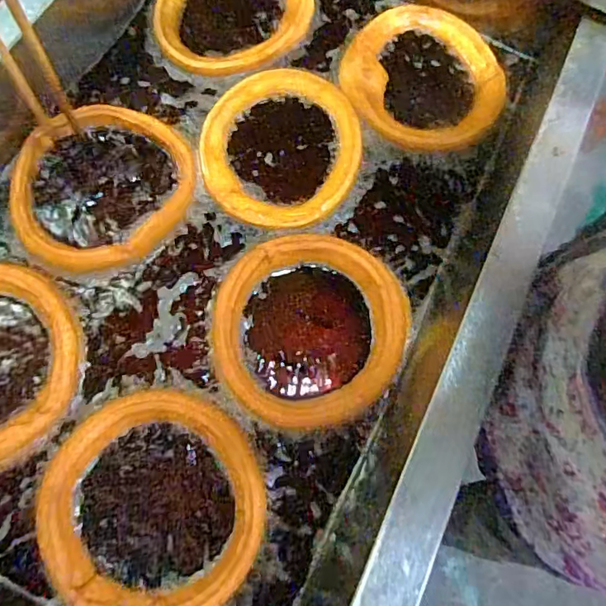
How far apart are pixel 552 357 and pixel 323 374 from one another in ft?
0.670

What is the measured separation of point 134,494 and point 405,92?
515mm

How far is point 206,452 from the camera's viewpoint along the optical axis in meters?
0.511

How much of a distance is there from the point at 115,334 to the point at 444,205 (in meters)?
0.376

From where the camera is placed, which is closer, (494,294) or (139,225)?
(494,294)

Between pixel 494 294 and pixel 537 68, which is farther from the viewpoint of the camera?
pixel 537 68

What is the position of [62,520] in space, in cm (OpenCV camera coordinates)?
(-21.0, 18.6, 48.9)

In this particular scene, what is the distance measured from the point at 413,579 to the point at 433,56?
1.810 feet

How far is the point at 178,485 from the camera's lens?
507mm

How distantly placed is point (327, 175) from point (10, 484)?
0.428 m

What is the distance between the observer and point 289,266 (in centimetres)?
54.6

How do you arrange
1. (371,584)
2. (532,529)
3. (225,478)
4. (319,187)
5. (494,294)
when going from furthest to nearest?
(532,529) > (319,187) > (225,478) > (494,294) > (371,584)

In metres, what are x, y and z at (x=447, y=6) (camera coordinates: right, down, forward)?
(0.185, -0.379, 0.649)

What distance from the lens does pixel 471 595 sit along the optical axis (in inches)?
47.34

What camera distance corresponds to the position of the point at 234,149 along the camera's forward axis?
583mm

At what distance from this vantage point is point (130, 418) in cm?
50.4

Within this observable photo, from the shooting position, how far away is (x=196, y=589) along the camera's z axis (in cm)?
47.8

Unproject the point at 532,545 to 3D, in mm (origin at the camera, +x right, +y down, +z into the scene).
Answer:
(275, 285, 703)

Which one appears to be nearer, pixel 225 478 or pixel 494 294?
pixel 494 294

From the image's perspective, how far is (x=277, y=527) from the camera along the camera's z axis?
0.502 metres

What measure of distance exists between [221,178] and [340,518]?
13.86 inches

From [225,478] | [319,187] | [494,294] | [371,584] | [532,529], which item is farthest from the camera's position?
[532,529]

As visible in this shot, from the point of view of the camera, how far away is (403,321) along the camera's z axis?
55.0 cm
